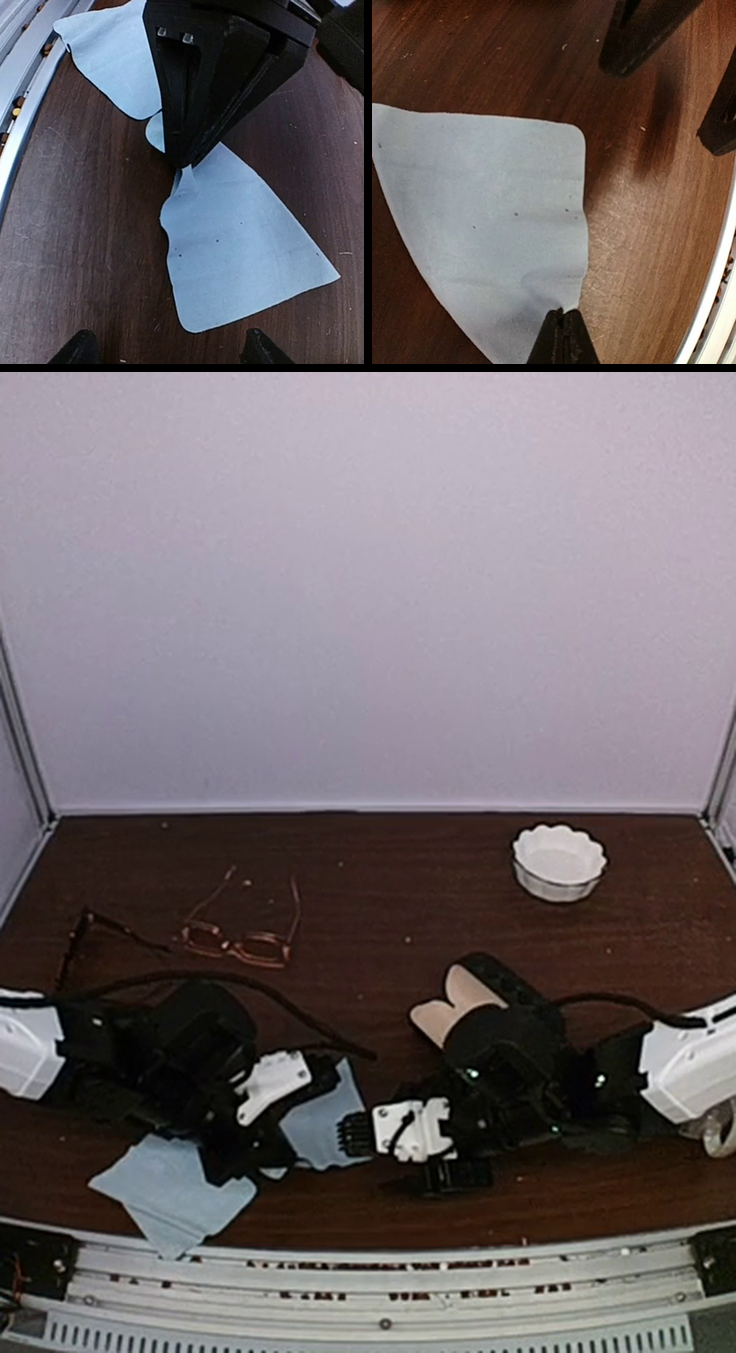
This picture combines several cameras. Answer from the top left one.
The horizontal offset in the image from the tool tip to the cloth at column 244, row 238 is 46 millimetres to the right.
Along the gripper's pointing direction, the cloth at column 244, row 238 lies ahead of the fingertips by 77 millimetres.
